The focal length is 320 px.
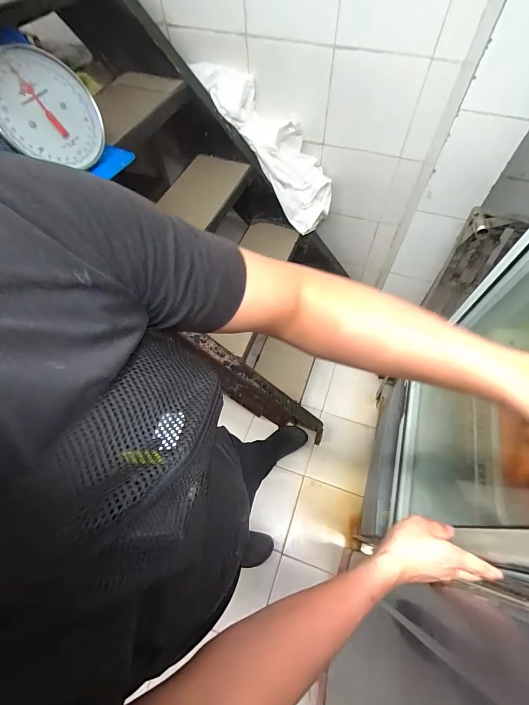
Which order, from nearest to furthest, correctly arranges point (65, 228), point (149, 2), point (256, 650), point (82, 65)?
point (65, 228) → point (256, 650) → point (149, 2) → point (82, 65)

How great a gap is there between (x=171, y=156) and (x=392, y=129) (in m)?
0.91

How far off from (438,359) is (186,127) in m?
1.40

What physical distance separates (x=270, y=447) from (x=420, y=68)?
1.42 metres

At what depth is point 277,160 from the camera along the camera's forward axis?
131.3 cm

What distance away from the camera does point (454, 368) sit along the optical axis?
25.2cm

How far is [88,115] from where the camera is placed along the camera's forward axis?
0.81m

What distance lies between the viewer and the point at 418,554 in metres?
0.41

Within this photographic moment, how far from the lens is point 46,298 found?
191 mm

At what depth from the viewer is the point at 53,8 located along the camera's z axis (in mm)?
1117

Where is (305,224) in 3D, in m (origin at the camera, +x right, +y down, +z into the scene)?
(0.189, -0.587, 1.457)

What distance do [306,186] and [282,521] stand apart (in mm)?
1410

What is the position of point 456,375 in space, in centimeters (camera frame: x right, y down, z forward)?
(15.4, 1.8, 25.3)

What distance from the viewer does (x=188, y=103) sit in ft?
3.83

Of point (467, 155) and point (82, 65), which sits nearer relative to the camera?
point (467, 155)

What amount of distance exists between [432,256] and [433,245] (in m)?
0.04

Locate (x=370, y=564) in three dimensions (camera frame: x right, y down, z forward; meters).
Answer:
(0.133, 0.263, 0.405)

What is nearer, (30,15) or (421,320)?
(421,320)

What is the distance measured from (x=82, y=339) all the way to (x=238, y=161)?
4.610 ft

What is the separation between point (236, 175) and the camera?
4.520ft

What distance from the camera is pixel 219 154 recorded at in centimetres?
134.2

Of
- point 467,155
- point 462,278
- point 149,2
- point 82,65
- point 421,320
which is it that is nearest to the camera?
point 421,320

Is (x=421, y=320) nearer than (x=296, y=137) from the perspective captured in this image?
Yes
